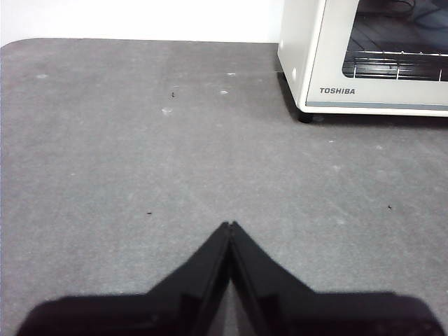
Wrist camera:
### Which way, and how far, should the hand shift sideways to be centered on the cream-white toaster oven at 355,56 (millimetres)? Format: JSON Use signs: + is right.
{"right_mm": 135}

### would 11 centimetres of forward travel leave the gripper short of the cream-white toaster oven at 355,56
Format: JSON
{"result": true}

